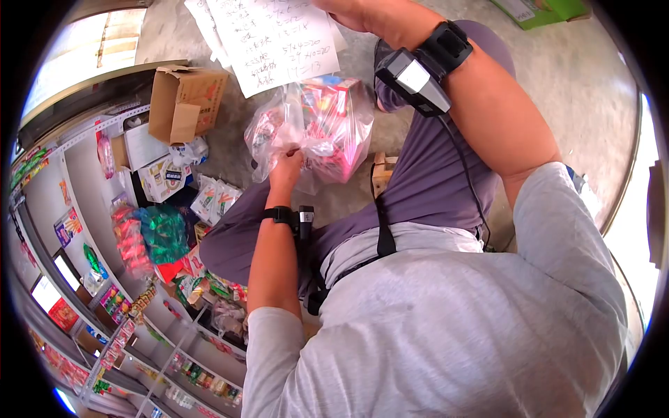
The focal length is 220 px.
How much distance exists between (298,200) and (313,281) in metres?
0.556

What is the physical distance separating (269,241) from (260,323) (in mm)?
143

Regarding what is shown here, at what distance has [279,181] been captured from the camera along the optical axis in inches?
17.48

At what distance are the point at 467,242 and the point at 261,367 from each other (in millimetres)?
351

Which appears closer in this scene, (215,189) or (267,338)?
(267,338)

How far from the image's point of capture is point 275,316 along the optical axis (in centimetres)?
26.5

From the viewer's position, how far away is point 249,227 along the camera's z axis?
0.513 metres

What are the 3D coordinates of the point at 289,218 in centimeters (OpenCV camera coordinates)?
(-9.1, 0.6, 40.7)

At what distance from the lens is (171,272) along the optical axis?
1153 mm

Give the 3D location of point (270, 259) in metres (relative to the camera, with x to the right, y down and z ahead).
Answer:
(-0.109, 0.073, 0.336)

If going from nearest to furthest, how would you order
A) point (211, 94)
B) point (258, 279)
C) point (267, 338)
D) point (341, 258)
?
point (267, 338), point (258, 279), point (341, 258), point (211, 94)

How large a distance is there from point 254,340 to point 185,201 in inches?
43.01

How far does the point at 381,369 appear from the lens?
0.507 ft

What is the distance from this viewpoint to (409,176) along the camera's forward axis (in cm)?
31.8

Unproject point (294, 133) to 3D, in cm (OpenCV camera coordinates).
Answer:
(-11.1, -21.6, 53.6)

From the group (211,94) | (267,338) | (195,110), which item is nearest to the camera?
(267,338)

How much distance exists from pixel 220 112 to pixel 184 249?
0.823m

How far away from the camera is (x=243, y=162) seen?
89.5cm

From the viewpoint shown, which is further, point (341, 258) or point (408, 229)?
point (341, 258)

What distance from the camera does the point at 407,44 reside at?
0.138 m

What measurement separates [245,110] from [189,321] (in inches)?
93.92

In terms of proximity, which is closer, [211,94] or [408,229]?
[408,229]

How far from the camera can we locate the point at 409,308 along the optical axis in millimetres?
208
